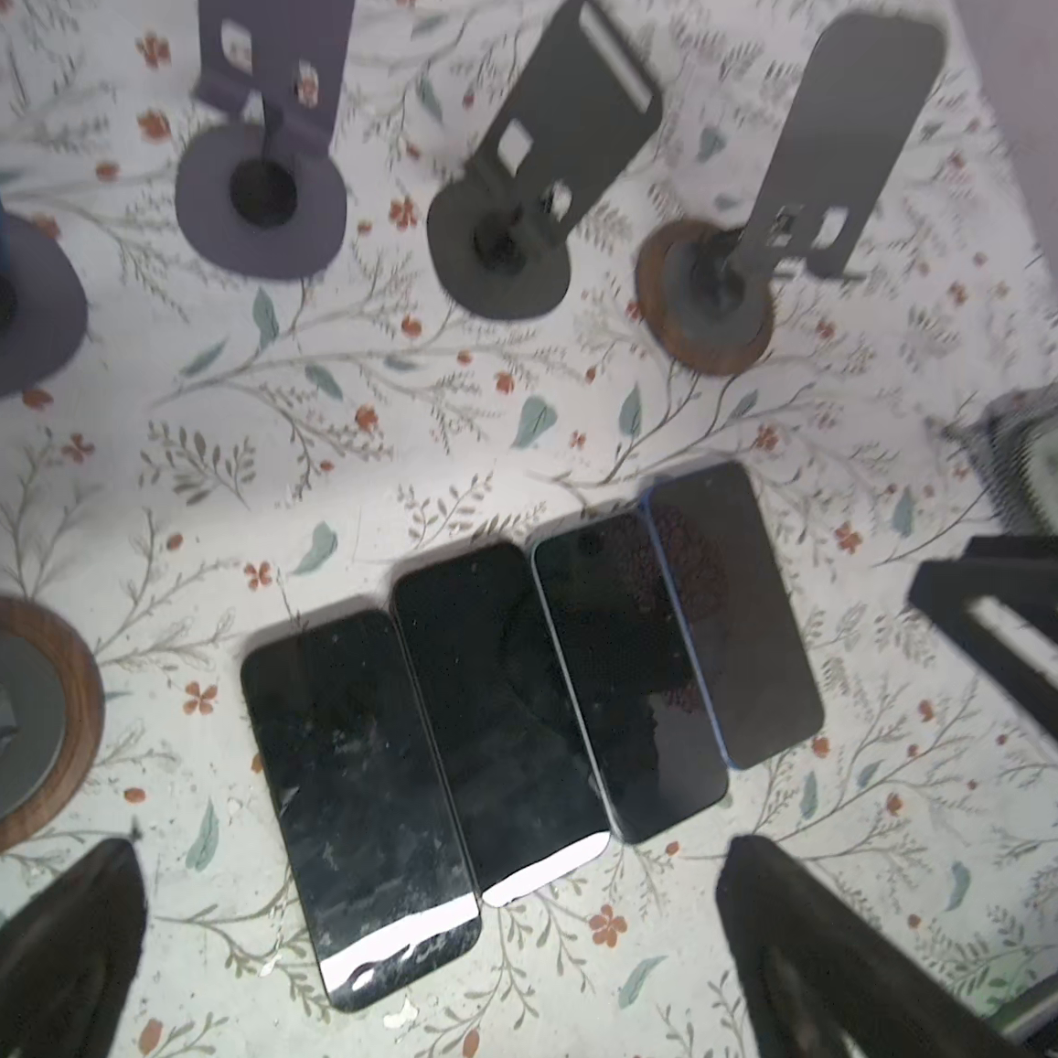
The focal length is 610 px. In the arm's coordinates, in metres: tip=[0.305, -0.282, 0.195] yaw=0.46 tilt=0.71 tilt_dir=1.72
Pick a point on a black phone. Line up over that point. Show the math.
Black phone: at (599, 571)
Spot straight below the gripper: (345, 735)
Offset right in the image ≈ 0.121 m
Offset up in the image ≈ 0.069 m
Image right, in the arm's axes = (cos(yaw), sin(yaw)) = (cos(0.46), sin(0.46)) = (0.896, 0.444)
Image up, in the arm's axes = (-sin(yaw), cos(yaw)) = (-0.444, 0.896)
Move = offset right · image right + offset up · image up = 0.121 · (0.896, 0.444) + 0.069 · (-0.444, 0.896) = (0.078, 0.116) m
Target = tip + move = (0.305, -0.282) + (0.078, 0.116) = (0.383, -0.166) m
Distance to move = √(0.078² + 0.116²) = 0.140 m
Lined up already (within 0.02 m)? 0.140 ≥ 0.02, so no
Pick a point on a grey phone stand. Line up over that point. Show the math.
Grey phone stand: at (581, 113)
Spot straight below the gripper: (345, 735)
Offset right in the image ≈ 0.080 m
Offset up in the image ≈ 0.232 m
Image right, in the arm's axes = (cos(yaw), sin(yaw)) = (cos(0.46), sin(0.46)) = (0.896, 0.444)
Image up, in the arm's axes = (-sin(yaw), cos(yaw)) = (-0.444, 0.896)
Move = offset right · image right + offset up · image up = 0.080 · (0.896, 0.444) + 0.232 · (-0.444, 0.896) = (-0.031, 0.243) m
Target = tip + move = (0.305, -0.282) + (-0.031, 0.243) = (0.274, -0.039) m
Distance to move = √((-0.031)² + 0.243²) = 0.245 m
Lined up already (within 0.02 m)? 0.245 ≥ 0.02, so no
